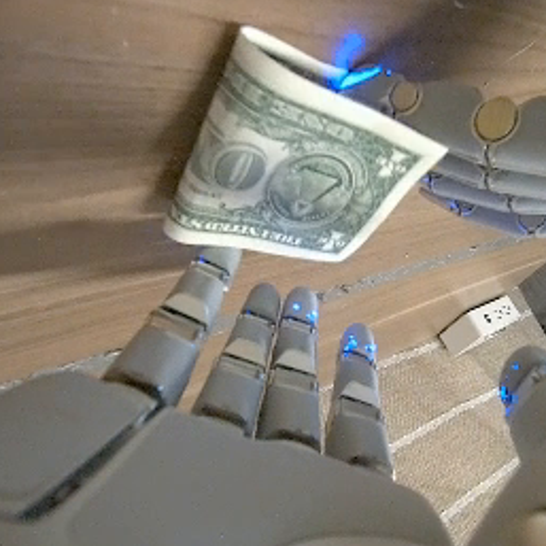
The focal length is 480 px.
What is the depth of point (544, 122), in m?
0.13
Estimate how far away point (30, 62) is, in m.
0.10
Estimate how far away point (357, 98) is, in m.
0.15
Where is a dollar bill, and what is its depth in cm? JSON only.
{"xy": [306, 164], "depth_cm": 14.6}
